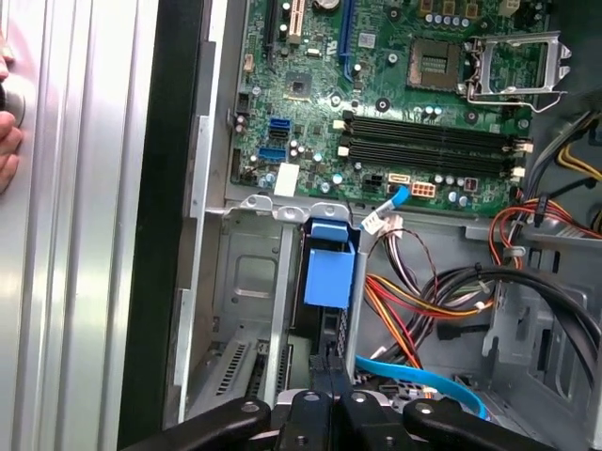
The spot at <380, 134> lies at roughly 301 mm from the camera.
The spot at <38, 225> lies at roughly 331 mm from the camera.
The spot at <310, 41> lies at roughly 304 mm from the camera.
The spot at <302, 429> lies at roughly 92 mm from the camera.
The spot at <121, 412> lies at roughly 160 mm from the camera.
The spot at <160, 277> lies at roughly 158 mm from the camera.
